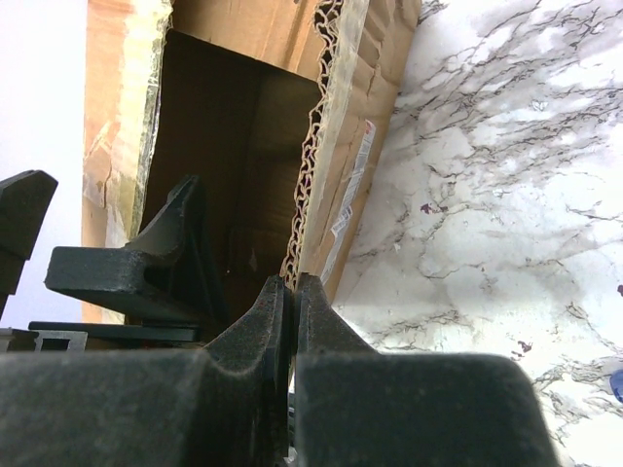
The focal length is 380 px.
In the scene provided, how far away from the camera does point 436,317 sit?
34.2cm

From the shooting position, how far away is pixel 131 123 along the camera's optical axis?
6.19 inches

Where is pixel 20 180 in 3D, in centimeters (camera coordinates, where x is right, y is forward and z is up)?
(-14.1, 18.1, 2.7)

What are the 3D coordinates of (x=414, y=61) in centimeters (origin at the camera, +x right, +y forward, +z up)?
(8.9, 33.7, 15.5)

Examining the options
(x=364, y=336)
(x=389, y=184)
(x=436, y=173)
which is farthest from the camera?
(x=364, y=336)

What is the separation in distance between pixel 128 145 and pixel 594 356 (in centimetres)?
32.1

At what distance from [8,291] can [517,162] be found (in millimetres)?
331

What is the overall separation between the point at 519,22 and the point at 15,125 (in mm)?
693

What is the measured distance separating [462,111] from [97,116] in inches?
10.54

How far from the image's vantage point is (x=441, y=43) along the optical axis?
1.053 ft

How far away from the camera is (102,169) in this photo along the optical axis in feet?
0.543

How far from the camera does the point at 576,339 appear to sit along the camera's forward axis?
0.273 metres

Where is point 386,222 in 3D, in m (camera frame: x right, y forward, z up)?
(0.070, 0.368, 0.013)

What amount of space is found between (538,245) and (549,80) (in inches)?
4.74

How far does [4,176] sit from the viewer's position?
575 mm

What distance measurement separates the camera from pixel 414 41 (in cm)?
33.6

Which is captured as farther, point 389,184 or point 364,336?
point 364,336

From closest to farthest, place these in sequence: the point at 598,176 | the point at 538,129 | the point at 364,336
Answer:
the point at 598,176 < the point at 538,129 < the point at 364,336

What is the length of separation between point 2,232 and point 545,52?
1.152ft

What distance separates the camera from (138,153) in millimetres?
157

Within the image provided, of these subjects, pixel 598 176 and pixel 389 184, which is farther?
pixel 389 184

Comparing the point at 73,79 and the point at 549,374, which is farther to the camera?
the point at 73,79

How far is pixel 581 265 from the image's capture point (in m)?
0.268
